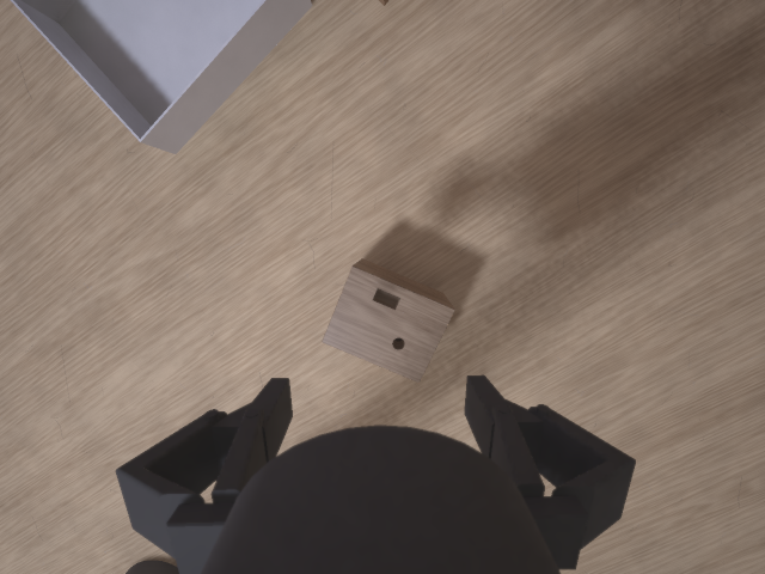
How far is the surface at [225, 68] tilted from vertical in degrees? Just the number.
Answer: 0
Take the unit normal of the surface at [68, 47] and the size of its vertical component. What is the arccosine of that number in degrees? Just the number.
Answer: 90
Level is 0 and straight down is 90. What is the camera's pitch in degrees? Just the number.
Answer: 79
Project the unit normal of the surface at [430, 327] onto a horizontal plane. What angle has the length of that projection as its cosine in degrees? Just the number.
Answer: 90
